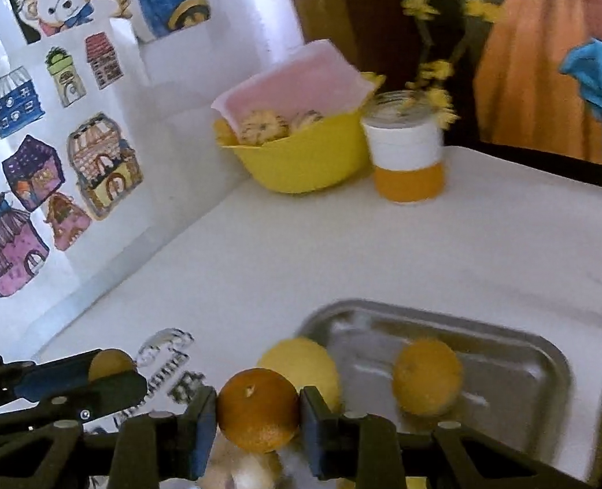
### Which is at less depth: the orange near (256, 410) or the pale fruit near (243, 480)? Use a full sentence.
Between the orange near (256, 410) and the pale fruit near (243, 480), the one closer to the camera is the orange.

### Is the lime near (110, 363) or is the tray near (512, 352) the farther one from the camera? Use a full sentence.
In terms of distance to the camera, between the lime near (110, 363) and the tray near (512, 352) the larger belongs to the tray.

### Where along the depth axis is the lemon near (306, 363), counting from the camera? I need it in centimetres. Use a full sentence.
In camera coordinates, the lemon near (306, 363) has a depth of 25.3 cm.

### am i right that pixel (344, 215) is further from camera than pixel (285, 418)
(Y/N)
Y

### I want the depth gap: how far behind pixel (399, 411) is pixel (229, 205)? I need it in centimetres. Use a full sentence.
Pixel (229, 205) sits deeper in the scene than pixel (399, 411), by 29.7 cm.

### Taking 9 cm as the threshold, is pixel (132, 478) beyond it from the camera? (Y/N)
N

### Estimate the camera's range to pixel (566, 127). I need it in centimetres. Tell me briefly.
The camera depth at pixel (566, 127) is 60.8 cm.

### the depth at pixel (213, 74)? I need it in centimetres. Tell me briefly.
From the lens, pixel (213, 74) is about 53.8 cm away.

